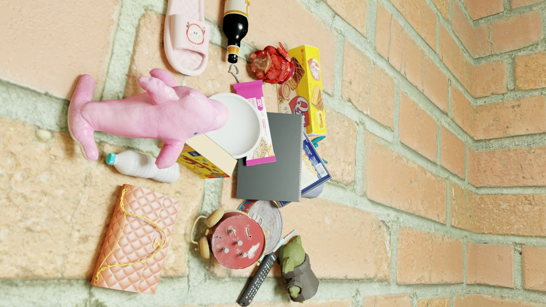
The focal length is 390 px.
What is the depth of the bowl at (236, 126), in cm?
86.0
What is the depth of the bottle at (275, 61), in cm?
97.2
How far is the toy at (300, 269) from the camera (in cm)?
99.0
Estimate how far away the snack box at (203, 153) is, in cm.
78.3
